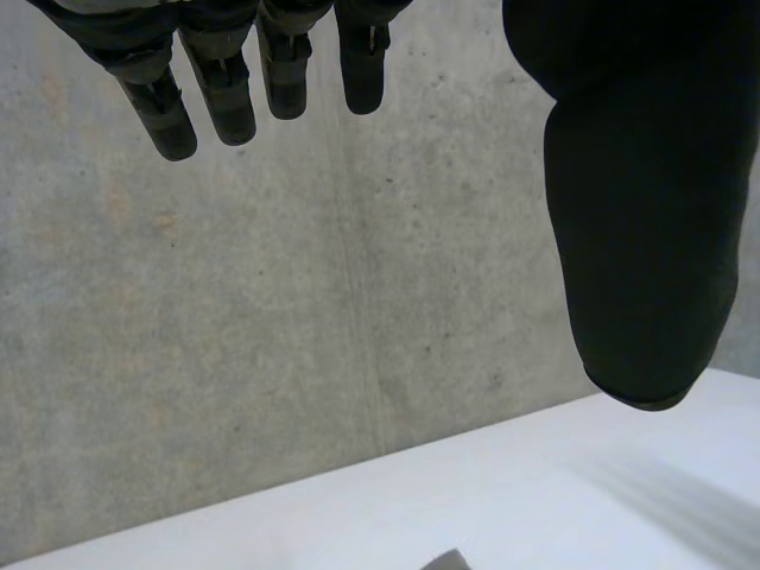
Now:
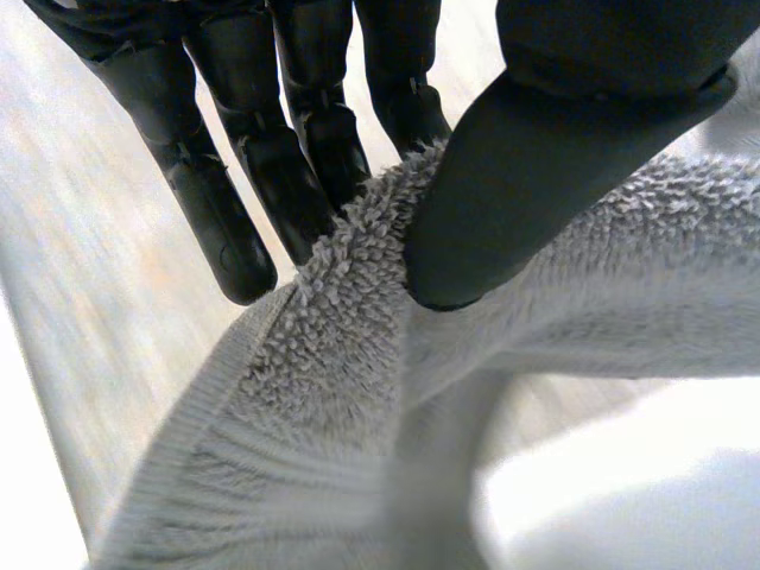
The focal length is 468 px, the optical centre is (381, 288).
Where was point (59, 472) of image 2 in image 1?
out of view
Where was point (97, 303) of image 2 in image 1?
out of view
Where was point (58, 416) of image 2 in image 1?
out of view
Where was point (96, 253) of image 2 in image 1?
out of view
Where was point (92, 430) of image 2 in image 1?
out of view
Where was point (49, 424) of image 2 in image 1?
out of view
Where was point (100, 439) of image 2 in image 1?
out of view
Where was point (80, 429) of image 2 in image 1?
out of view
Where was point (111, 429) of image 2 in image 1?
out of view
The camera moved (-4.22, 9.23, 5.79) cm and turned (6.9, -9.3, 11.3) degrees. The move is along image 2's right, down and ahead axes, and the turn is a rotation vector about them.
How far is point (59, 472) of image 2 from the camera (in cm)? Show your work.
Match in image 1: out of view, so can't triangulate
Depth ≈ 54.7 cm
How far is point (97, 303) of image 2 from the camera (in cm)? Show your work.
Match in image 1: out of view, so can't triangulate
Depth ≈ 57.8 cm
